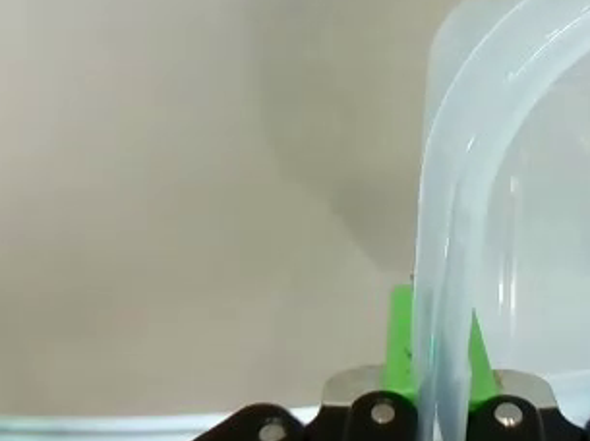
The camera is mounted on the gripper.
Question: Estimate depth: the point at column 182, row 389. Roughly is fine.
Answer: Approximately 0.31 metres.

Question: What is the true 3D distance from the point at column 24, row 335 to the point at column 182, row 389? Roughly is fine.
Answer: roughly 0.07 metres

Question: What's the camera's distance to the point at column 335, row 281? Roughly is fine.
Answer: Close to 0.29 metres.

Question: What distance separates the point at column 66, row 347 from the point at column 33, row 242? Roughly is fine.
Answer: It's about 0.05 metres.

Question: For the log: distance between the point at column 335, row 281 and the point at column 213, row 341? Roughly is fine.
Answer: roughly 0.06 metres

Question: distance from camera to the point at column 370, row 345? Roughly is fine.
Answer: It's 0.30 metres away.

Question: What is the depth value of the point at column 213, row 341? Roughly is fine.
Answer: Looks like 0.29 metres.

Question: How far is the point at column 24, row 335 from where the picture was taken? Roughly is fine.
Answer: Estimated at 0.29 metres.

